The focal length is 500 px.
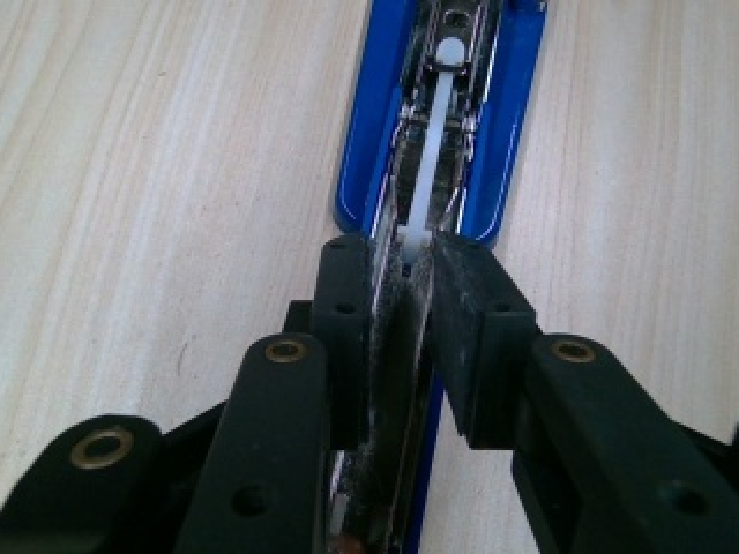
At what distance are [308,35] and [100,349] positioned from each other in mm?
122

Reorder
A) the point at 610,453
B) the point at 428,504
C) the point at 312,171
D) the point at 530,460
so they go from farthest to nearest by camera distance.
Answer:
1. the point at 312,171
2. the point at 428,504
3. the point at 530,460
4. the point at 610,453

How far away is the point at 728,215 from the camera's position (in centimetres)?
15.4

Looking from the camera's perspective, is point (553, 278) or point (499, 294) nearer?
point (499, 294)

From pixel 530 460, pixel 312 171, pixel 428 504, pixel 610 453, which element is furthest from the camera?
pixel 312 171

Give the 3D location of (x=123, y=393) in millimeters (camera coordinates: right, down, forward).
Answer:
(-69, 33, 139)

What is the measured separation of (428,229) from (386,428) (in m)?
0.042

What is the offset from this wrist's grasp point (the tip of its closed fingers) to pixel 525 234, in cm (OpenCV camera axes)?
(3.8, -1.5, 4.1)

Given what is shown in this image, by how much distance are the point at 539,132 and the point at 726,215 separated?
2.46 inches

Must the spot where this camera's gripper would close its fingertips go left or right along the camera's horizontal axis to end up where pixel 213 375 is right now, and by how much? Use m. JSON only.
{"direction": "left", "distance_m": 0.053}

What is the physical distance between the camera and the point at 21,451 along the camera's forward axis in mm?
135

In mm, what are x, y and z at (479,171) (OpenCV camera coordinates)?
(31, -30, 143)

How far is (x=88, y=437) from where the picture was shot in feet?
0.199

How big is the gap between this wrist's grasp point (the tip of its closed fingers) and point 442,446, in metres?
0.050

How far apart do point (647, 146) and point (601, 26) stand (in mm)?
48

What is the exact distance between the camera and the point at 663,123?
16.3 centimetres

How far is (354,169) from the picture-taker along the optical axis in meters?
0.148

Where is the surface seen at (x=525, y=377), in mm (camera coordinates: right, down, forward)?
(24, 15, 77)

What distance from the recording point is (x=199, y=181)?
0.517 ft

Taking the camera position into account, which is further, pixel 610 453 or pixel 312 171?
pixel 312 171

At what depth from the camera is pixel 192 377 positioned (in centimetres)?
14.0

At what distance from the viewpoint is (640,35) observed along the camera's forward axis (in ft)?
0.568

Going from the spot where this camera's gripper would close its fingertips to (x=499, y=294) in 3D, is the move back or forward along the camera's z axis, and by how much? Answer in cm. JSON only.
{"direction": "back", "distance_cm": 3.1}

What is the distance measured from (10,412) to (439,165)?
0.441 ft

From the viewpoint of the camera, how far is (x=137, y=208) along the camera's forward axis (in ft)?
0.509

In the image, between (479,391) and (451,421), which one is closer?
(479,391)

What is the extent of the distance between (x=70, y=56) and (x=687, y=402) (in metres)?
0.224
